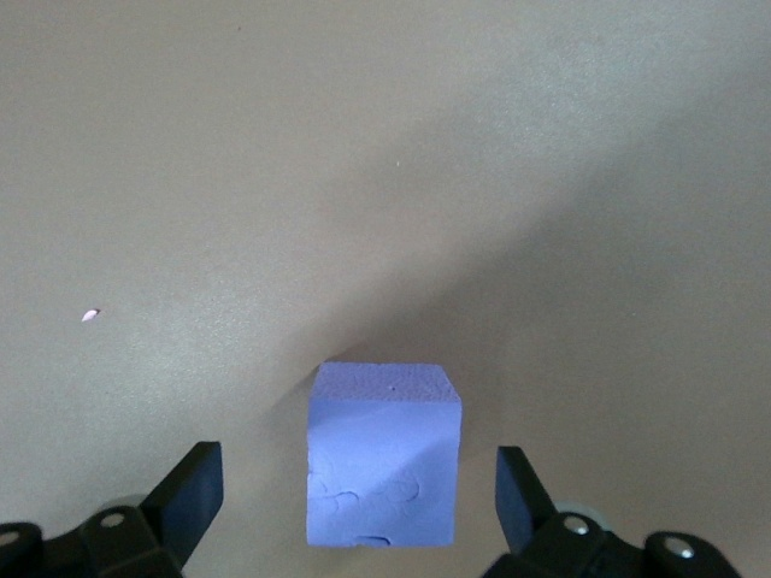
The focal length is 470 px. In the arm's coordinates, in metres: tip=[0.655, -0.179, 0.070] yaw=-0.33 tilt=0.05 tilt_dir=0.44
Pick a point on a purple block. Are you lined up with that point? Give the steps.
Purple block: at (387, 458)
Where the gripper would land: (361, 452)
Offset right in the picture ≈ 0.010 m
Offset up in the picture ≈ -0.003 m
Picture right, in the arm's axes = (cos(yaw), sin(yaw)) = (cos(-0.33), sin(-0.33)) = (0.946, -0.324)
Picture up, in the arm's axes = (-sin(yaw), cos(yaw)) = (0.324, 0.946)
Move = offset right · picture right + offset up · picture up = 0.010 · (0.946, -0.324) + (-0.003) · (0.324, 0.946) = (0.008, -0.006) m
Target = tip + move = (0.655, -0.179) + (0.008, -0.006) = (0.663, -0.185) m
Length of the move = √(0.008² + (-0.006)²) = 0.010 m
Lined up (within 0.02 m)? 0.010 < 0.02, so yes
